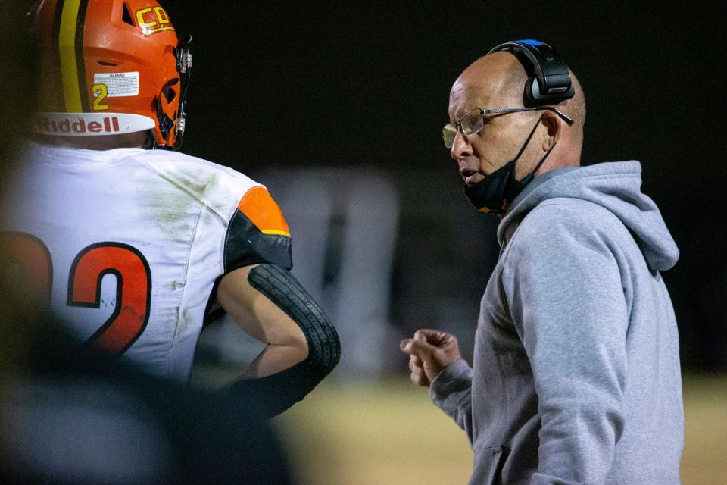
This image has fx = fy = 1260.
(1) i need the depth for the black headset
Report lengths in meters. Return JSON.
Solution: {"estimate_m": 1.82}
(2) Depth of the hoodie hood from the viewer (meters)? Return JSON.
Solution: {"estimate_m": 1.70}
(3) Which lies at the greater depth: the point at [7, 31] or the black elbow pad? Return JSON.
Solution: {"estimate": "black elbow pad"}
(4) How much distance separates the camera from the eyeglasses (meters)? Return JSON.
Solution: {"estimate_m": 1.87}
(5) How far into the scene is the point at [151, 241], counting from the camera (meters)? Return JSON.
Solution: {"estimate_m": 1.77}
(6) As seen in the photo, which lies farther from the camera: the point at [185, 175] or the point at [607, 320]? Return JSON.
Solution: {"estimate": "point at [185, 175]"}
